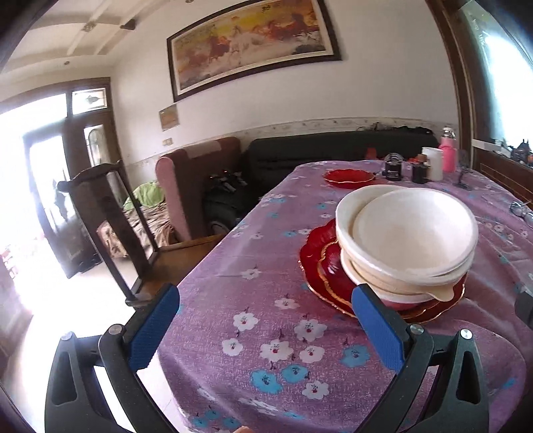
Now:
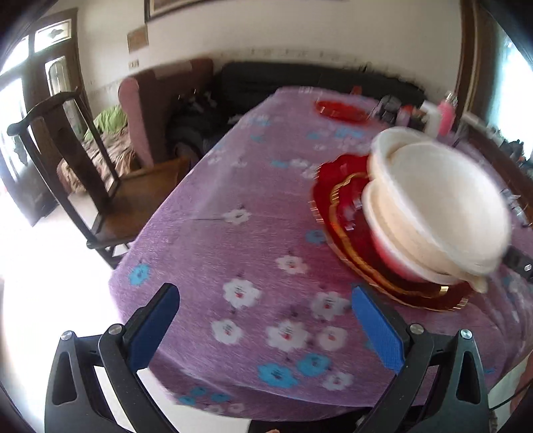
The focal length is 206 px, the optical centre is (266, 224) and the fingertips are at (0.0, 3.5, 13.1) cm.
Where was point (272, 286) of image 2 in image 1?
[268, 316]
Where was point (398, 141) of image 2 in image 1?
[369, 196]
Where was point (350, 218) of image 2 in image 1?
[335, 268]
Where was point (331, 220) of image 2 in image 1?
[316, 270]
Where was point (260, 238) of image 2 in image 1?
[265, 288]
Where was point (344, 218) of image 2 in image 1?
[329, 268]
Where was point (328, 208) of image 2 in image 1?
[316, 263]
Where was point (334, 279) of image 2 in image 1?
[317, 312]
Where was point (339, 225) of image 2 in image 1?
[322, 274]
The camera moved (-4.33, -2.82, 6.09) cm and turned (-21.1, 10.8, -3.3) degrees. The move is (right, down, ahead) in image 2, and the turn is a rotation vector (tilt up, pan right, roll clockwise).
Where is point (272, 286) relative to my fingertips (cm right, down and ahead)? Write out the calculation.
Match in image 1: (268, 316)
Lens distortion: too large to triangulate
Depth by eye: about 14.6 cm
Right of the camera = (x - centre x) * depth / focal length = (272 - 266) * 14.6 / 206 = 0.4 cm
Down from the camera = (y - centre y) * depth / focal length = (286 - 224) * 14.6 / 206 = 4.4 cm
From the fingertips = (right, down, depth) - fingertips = (0.4, 4.4, 14.6) - (0.0, 3.5, 13.1) = (0.4, 0.9, 1.5) cm
Would the fingertips close on that exact spot? maybe
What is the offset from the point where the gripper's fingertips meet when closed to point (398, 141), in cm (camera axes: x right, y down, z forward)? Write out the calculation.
Match in image 1: (369, 196)
Lens distortion: too large to triangulate
Depth by eye: about 15.2 cm
Right of the camera: about 12.5 cm
Down from the camera: about -7.9 cm
From the fingertips = (right, down, depth) - fingertips = (12.5, -7.9, 15.2) - (0.0, 3.5, 13.1) = (12.5, -11.4, 2.1) cm
Would the fingertips close on that exact spot? no
